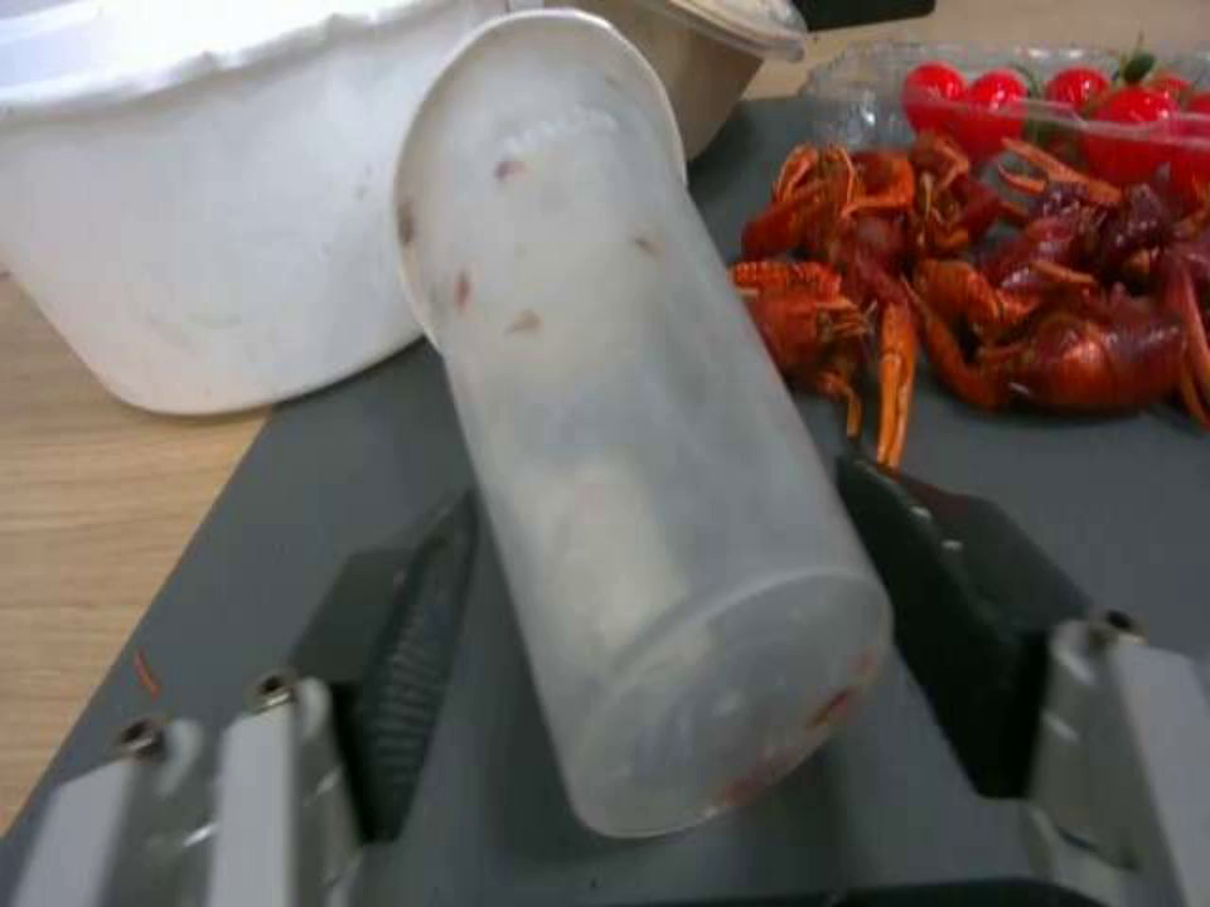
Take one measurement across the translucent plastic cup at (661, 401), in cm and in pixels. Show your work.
True span: about 6.2 cm
Opposite edges: (471, 461), (773, 366)
Apparent span = sqrt((773 - 471)^2 + (461 - 366)^2) = 317 px
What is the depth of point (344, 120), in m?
0.186
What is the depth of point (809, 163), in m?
0.254
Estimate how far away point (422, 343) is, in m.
0.243
